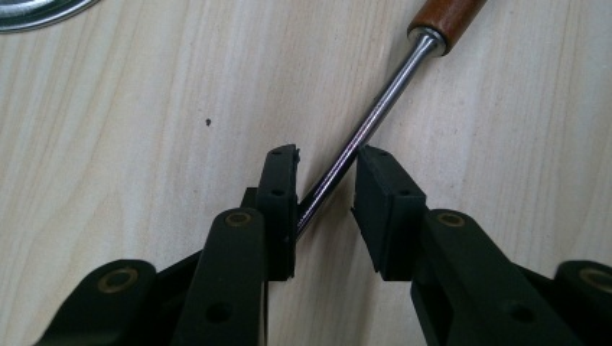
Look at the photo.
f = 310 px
depth from camera for point x=416, y=208
[inches] 3.0 inches
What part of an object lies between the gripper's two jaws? A shiny metal shaft
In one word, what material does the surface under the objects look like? Wood
Depth-wise, the steel shaft near x=376, y=120 or point x=159, y=118: which comes first? The steel shaft near x=376, y=120
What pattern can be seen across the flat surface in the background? It has a pale grain pattern with soft streaks.
Relative to the camera, is point x=287, y=189 farther off than the wooden handle near x=446, y=18? Answer yes or no. No
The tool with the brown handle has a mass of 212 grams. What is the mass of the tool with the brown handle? The tool with the brown handle has a mass of 212 grams.
